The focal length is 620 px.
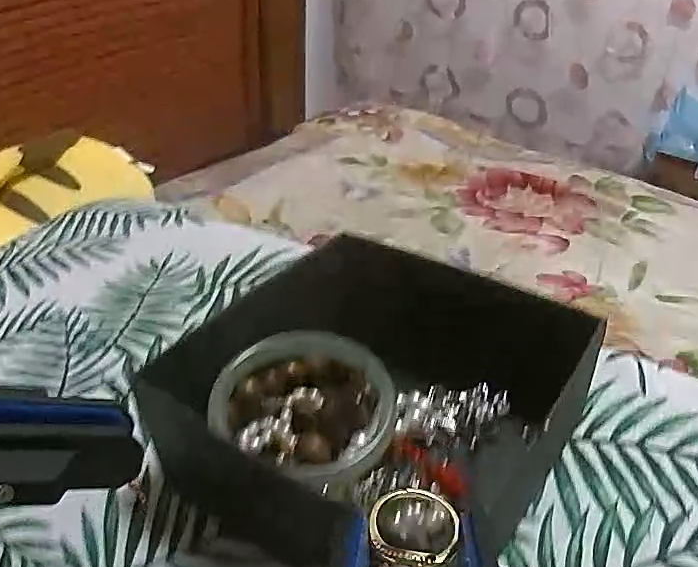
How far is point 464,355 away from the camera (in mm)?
261

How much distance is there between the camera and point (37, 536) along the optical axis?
0.684ft

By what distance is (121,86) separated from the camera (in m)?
1.066

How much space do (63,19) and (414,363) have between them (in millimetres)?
951

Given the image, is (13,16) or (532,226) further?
(532,226)

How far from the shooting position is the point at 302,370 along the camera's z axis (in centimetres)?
25.4

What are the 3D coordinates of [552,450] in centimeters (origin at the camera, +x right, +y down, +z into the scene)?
(7.5, 6.1, 21.2)

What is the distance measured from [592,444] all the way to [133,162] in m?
0.707

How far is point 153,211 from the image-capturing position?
44.9 centimetres

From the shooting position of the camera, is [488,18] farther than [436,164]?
Yes

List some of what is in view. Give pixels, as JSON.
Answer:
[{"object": "gold ring", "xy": [412, 532]}]

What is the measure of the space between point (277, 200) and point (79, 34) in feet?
1.561

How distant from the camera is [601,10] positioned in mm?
1745

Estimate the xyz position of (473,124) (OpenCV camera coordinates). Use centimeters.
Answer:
(43.8, -58.7, 216.4)

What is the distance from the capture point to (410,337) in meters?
0.276

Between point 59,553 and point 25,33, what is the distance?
926 mm

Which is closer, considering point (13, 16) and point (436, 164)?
point (13, 16)

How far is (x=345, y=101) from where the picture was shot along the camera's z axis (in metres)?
2.401
